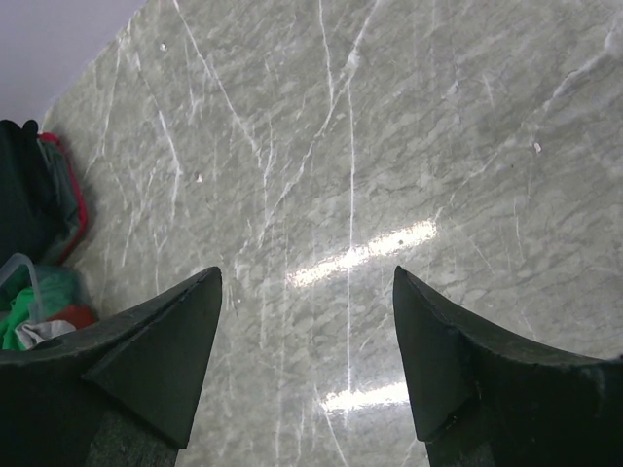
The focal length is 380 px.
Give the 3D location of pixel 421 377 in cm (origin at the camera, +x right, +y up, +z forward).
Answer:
(2.9, -4.1, 10.8)

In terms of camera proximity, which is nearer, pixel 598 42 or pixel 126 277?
pixel 598 42

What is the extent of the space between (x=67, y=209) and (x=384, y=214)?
0.489 meters

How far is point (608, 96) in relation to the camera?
26.4 cm

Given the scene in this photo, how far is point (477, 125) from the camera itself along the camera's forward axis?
1.014 ft

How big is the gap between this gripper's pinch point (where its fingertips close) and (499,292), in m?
0.211

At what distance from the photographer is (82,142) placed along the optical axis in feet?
2.029

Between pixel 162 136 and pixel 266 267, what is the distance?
0.808ft

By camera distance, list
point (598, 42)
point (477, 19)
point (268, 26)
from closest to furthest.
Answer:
point (598, 42) < point (477, 19) < point (268, 26)

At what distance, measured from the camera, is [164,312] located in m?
0.100

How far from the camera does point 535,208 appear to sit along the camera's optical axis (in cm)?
28.6

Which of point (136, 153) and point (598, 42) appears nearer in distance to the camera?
point (598, 42)

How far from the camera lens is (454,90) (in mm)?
319

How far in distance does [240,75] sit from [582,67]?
33.4 cm

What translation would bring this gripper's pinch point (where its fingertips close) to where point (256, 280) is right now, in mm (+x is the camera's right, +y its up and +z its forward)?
(-64, -36, 276)

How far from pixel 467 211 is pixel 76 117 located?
2.089ft

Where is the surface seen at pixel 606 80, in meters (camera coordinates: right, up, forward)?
(0.202, 0.106, 0.265)

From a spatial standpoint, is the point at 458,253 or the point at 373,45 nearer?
the point at 458,253

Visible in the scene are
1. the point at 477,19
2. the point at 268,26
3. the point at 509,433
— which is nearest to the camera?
the point at 509,433

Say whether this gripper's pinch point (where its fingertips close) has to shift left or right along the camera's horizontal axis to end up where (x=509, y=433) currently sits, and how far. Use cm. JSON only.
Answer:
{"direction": "right", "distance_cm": 3.7}

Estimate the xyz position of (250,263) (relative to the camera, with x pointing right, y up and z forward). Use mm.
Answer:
(-77, -36, 430)

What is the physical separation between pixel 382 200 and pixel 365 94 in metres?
0.103

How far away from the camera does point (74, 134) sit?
632 millimetres

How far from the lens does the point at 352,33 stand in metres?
0.369

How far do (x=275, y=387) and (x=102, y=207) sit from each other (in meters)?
0.394

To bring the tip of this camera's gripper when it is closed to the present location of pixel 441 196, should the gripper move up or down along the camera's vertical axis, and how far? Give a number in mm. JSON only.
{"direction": "up", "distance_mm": 48}

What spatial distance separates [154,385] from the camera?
0.300 feet
